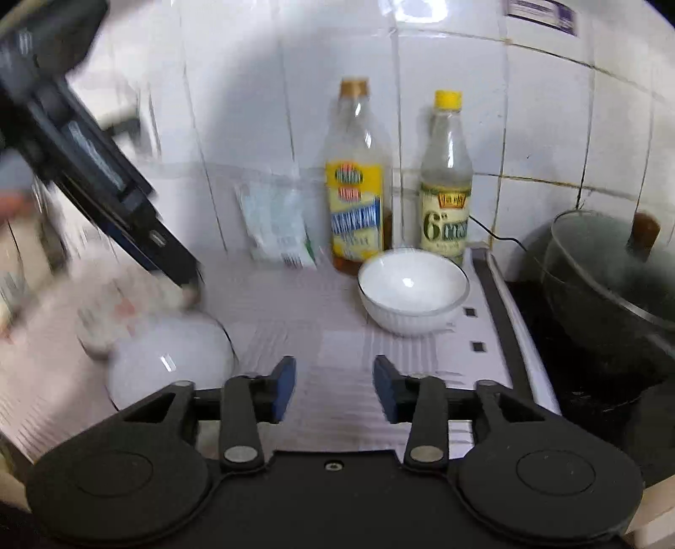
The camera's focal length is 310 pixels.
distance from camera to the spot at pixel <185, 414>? It's 0.072 m away.
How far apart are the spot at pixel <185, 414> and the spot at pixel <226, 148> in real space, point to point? roughly 0.447 m
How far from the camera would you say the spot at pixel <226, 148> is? Estimated at 0.420 m.
